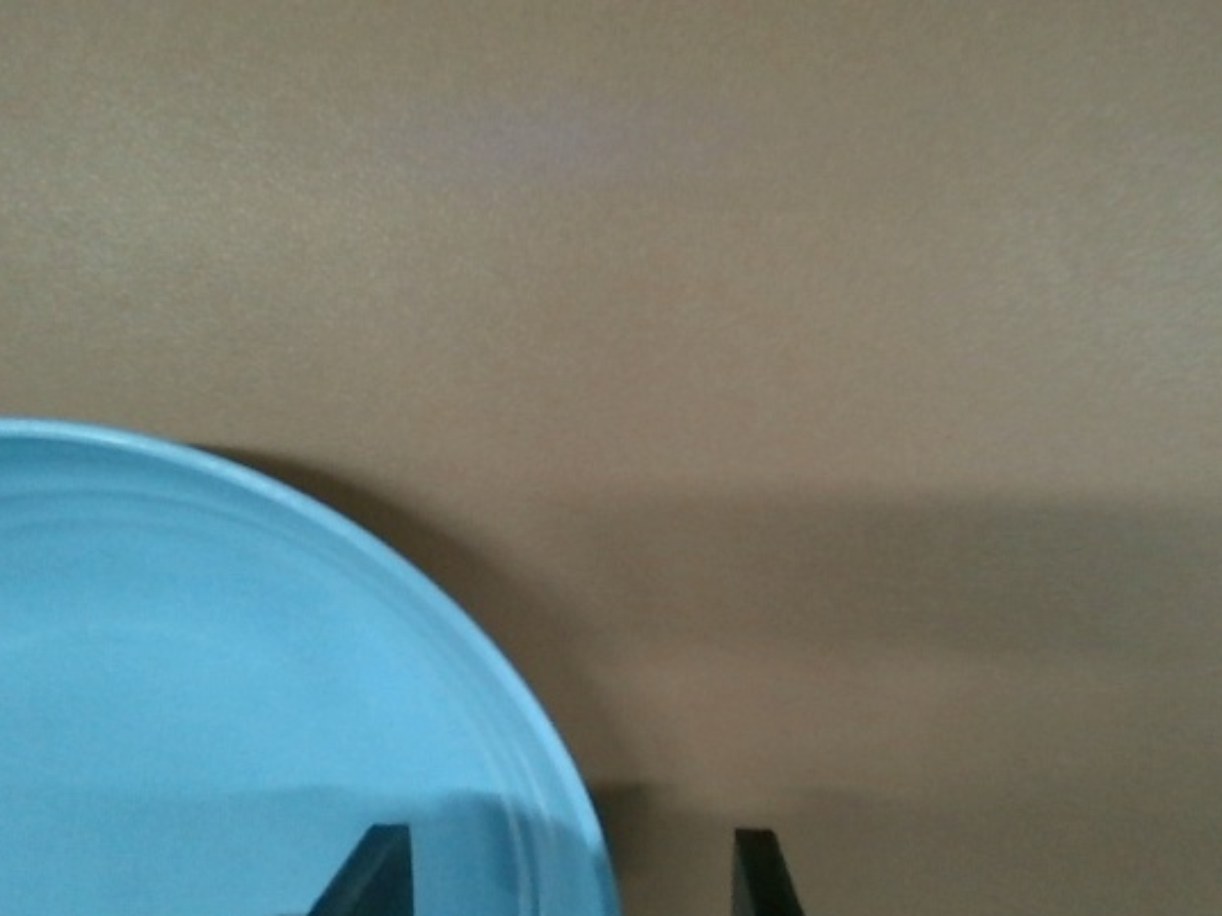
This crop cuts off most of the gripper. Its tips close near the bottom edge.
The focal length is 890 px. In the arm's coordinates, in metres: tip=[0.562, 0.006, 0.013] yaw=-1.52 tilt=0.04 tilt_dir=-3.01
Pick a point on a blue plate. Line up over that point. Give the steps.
Blue plate: at (177, 679)
Going straight down, the gripper lands at: (578, 873)
Error right in the image ≈ -0.077 m
Error up in the image ≈ 0.034 m
Image right, in the arm's axes = (cos(yaw), sin(yaw)) = (cos(-1.52), sin(-1.52)) = (0.051, -0.999)
Image up, in the arm's axes = (-sin(yaw), cos(yaw)) = (0.999, 0.051)
Move = error right × image right + error up × image up = -0.077 × (0.051, -0.999) + 0.034 × (0.999, 0.051) = (0.030, 0.079) m
New position = tip + move = (0.562, 0.006) + (0.030, 0.079) = (0.592, 0.085) m
Distance to move = √(0.030² + 0.079²) = 0.085 m
Lined up to begin with (within 0.02 m)? 0.085 ≥ 0.02, so no
